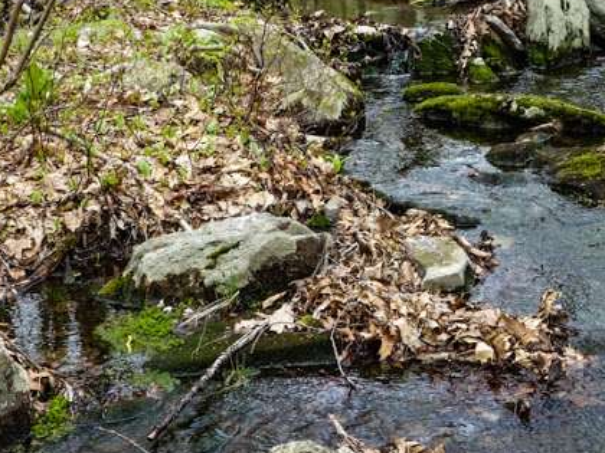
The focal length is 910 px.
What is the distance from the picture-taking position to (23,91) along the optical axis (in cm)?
736

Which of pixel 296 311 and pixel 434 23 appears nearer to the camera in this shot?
pixel 296 311

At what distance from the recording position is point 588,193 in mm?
7769

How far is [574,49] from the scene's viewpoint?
11.4 meters

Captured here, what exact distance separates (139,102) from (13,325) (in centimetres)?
268

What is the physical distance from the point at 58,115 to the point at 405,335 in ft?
11.7

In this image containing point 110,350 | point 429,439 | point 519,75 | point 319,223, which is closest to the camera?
point 429,439

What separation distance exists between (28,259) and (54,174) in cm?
81

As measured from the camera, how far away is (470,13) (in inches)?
479

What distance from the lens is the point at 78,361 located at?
5.78m

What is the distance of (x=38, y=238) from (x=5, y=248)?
0.75 feet

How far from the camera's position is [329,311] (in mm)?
5922

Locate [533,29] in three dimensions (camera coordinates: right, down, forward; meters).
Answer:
(3.02, -2.58, 11.49)

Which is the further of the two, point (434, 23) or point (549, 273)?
point (434, 23)

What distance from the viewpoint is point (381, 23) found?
12189 millimetres

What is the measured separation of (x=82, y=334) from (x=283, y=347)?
132cm

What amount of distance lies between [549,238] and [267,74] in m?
3.56

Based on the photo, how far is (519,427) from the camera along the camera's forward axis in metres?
4.96

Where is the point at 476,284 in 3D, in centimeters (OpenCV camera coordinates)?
(124, 41, 641)

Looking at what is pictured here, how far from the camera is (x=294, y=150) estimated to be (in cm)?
800

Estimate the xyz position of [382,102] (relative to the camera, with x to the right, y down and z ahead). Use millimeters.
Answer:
(931, -1431, 10357)

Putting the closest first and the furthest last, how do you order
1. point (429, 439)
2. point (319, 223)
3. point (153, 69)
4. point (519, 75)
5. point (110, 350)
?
point (429, 439) < point (110, 350) < point (319, 223) < point (153, 69) < point (519, 75)

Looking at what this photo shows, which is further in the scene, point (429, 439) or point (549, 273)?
point (549, 273)
